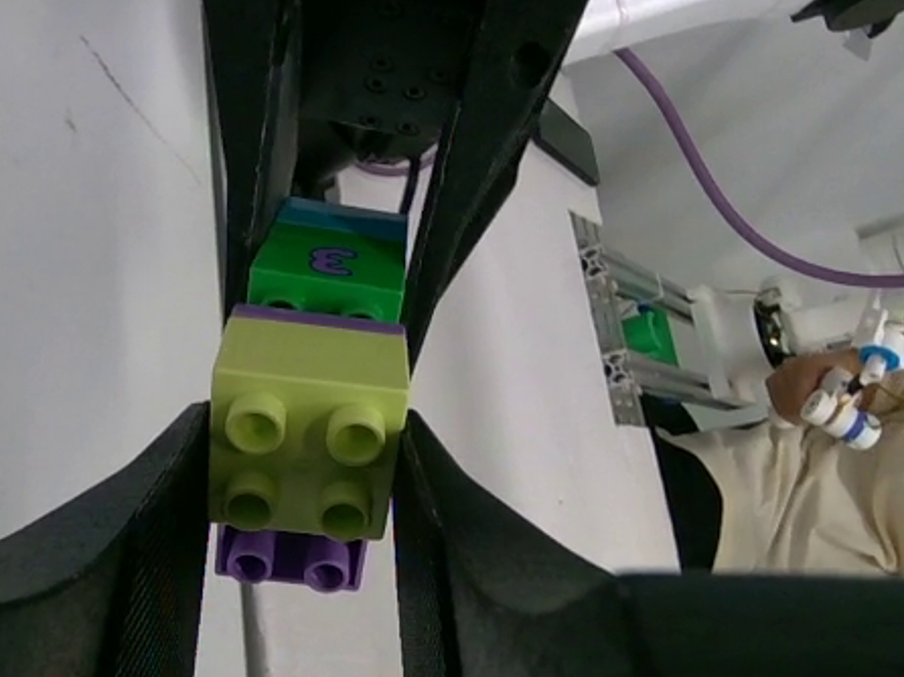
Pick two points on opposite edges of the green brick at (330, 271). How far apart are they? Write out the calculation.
Actual span ~ 3.0 cm
Edges: (255, 261), (401, 282)
Apparent span = sqrt((401 - 255)**2 + (282 - 261)**2) = 148 px
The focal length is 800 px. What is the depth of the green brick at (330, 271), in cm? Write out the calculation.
Distance from the camera = focal length * actual span / apparent span = 800 * 3.0 / 148 = 16.2 cm
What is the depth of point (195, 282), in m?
0.434
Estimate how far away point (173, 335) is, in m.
0.413
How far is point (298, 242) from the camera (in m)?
0.171
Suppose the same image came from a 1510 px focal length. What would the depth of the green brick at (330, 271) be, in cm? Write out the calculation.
Distance from the camera = focal length * actual span / apparent span = 1510 * 3.0 / 148 = 30.6 cm
